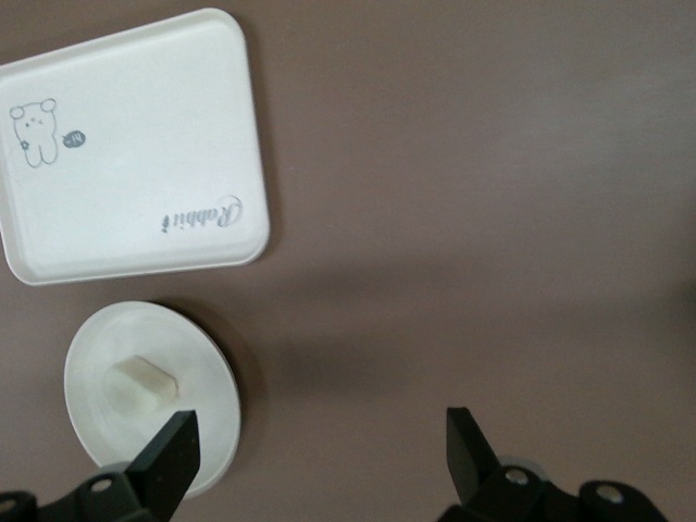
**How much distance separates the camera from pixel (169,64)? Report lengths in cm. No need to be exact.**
Close to 37 cm.

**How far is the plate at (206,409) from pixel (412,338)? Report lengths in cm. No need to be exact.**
Looks like 21 cm.

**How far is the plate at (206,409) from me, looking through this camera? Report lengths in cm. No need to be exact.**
39 cm or so.

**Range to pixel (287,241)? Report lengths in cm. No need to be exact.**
It's roughly 37 cm from the lens.

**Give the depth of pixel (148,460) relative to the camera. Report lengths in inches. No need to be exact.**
Close to 5 in.

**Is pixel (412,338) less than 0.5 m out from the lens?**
Yes.

